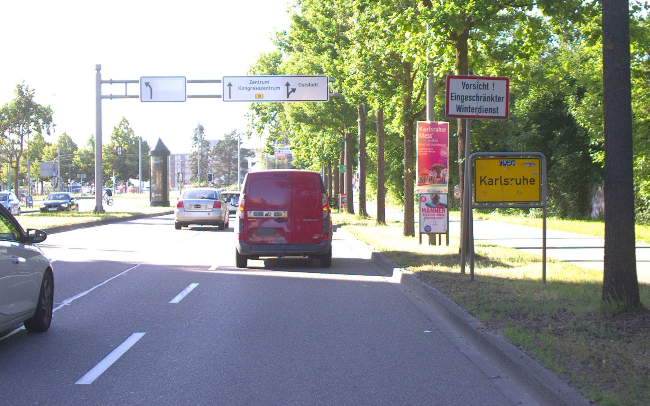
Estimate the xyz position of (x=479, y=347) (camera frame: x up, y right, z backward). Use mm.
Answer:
(-1319, 1423, -10942)

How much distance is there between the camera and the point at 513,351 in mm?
9624

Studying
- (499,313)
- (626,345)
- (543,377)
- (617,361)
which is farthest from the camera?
(499,313)

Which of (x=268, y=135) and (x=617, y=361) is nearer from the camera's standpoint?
(x=617, y=361)

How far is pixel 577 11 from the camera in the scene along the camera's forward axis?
18688 millimetres

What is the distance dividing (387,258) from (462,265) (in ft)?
11.3

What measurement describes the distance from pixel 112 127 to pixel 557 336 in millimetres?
47209

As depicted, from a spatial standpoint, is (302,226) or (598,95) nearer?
(302,226)

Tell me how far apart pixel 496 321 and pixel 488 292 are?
9.32ft

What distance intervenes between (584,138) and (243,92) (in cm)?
1579

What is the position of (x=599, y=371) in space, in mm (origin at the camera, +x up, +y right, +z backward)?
(-1199, 1967, -8513)

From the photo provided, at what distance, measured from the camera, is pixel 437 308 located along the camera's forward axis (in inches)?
566

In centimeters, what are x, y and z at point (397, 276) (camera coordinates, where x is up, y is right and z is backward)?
(-120, 119, -1964)

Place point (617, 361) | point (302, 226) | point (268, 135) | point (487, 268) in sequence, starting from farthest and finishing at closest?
1. point (268, 135)
2. point (302, 226)
3. point (487, 268)
4. point (617, 361)

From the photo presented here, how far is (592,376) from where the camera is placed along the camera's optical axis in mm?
8338

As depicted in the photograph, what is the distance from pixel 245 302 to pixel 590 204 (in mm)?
41176

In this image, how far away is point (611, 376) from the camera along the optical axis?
8273 mm

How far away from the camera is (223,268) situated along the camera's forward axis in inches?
817

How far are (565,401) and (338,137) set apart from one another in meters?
64.9

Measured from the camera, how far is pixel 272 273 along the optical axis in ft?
65.5

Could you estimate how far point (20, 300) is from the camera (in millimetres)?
10549

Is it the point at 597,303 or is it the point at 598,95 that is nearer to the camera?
the point at 597,303

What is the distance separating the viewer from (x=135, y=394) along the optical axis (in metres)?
8.53
